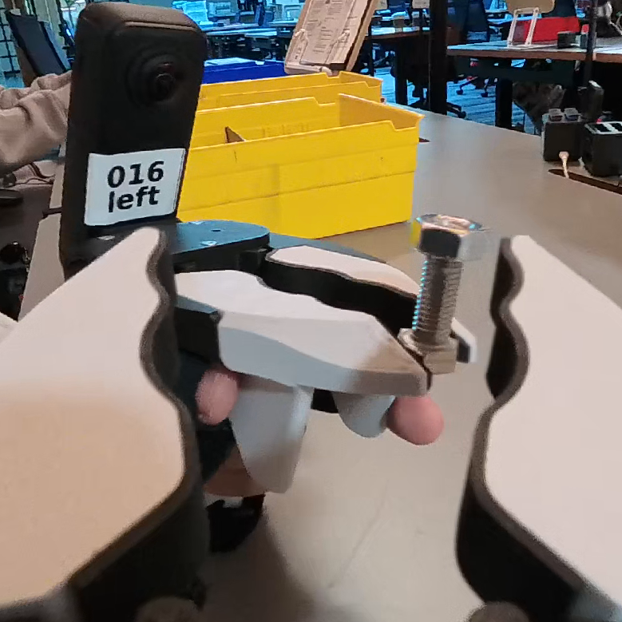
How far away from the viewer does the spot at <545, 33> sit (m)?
2.833 m
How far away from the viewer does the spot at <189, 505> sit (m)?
0.075 m
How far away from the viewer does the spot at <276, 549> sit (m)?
0.265 m
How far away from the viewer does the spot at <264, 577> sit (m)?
0.253 m
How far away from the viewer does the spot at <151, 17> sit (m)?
0.216 m
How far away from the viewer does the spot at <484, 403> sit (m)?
0.341 m
